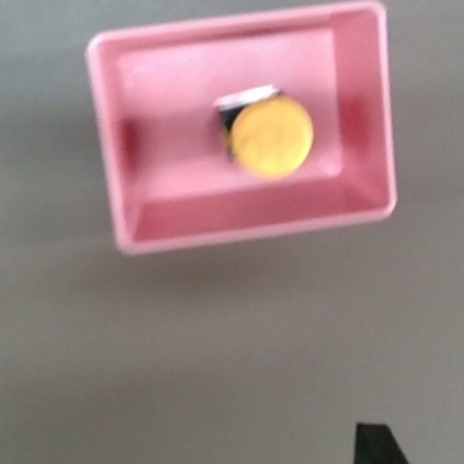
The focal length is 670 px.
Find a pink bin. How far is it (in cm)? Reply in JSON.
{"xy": [180, 196], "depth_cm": 40.1}
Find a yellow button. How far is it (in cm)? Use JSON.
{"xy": [271, 129], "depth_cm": 31.6}
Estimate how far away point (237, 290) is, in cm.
41.7
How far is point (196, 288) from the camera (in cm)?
41.5
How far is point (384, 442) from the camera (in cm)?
13.5
